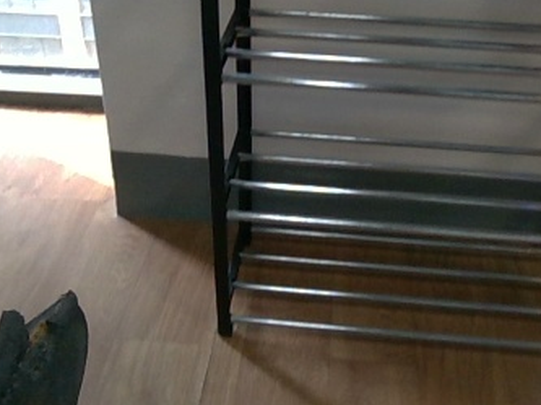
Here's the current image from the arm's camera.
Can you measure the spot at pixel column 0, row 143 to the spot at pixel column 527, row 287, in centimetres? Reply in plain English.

That's roughly 89.1 centimeters.

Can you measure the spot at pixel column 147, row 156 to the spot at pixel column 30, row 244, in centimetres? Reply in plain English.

That's roughly 20.2 centimeters.

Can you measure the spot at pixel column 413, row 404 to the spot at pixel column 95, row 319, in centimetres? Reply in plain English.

That's roughly 38.5 centimeters.

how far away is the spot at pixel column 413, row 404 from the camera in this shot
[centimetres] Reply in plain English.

Close to 70.9 centimeters.

